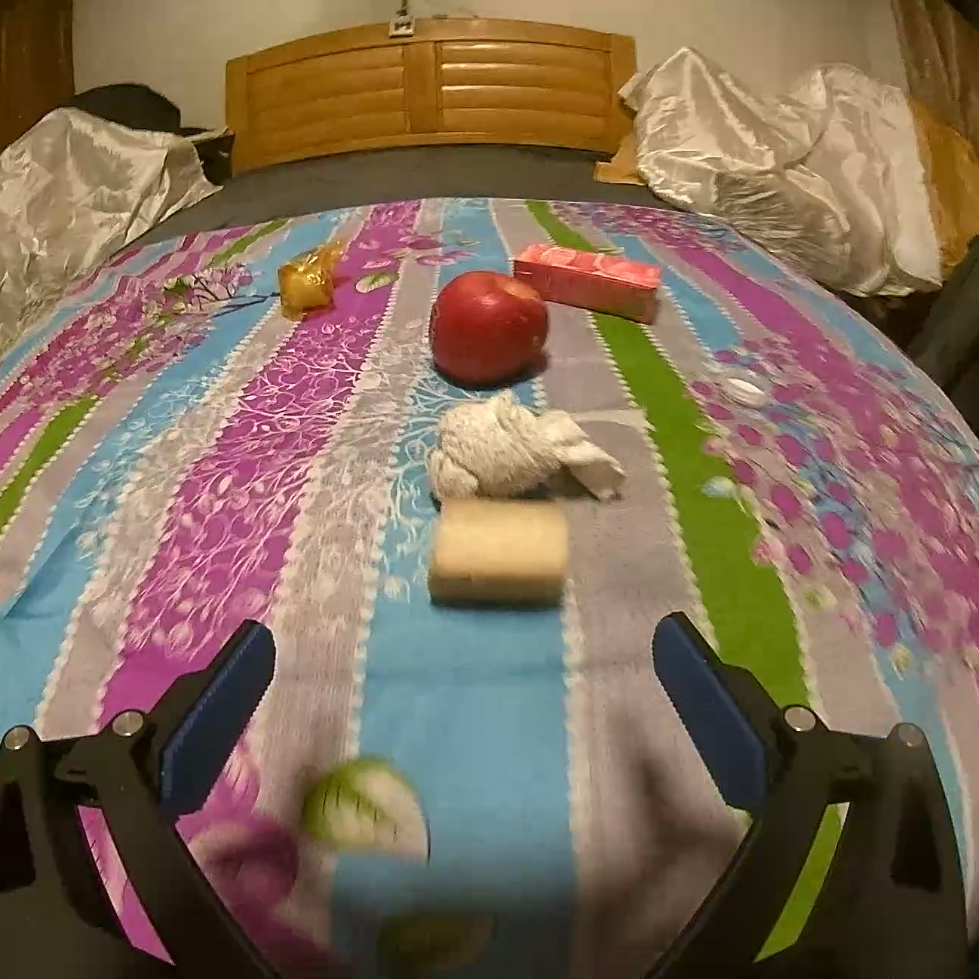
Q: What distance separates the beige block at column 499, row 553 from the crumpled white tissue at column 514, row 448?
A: roughly 47 millimeters
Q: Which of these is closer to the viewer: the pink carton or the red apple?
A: the red apple
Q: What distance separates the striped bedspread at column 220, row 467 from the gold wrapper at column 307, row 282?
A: roughly 221 millimeters
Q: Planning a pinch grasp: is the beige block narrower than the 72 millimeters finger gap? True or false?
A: true
